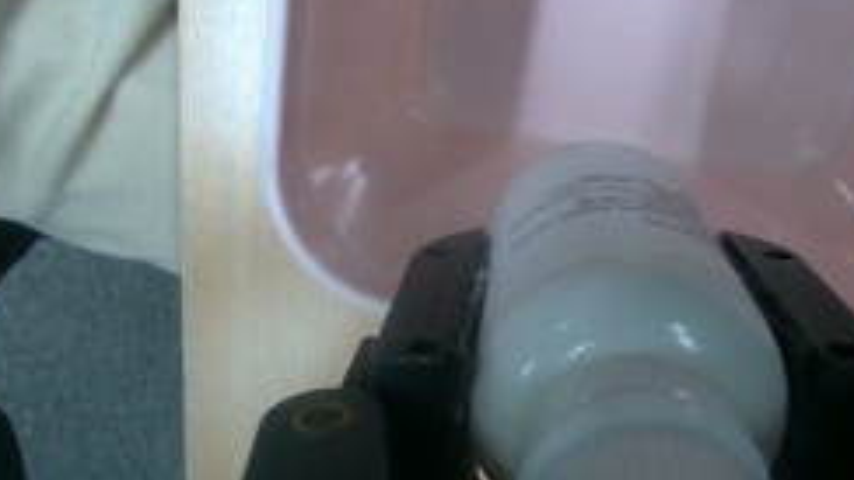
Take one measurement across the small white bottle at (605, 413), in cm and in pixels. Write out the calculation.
Actual size ~ 3.1 cm
Edge pixels: (474, 413), (782, 413)
Size in pixels = 782 - 474 = 308 px
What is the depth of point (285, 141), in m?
0.126
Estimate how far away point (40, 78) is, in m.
0.276
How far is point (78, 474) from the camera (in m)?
1.034
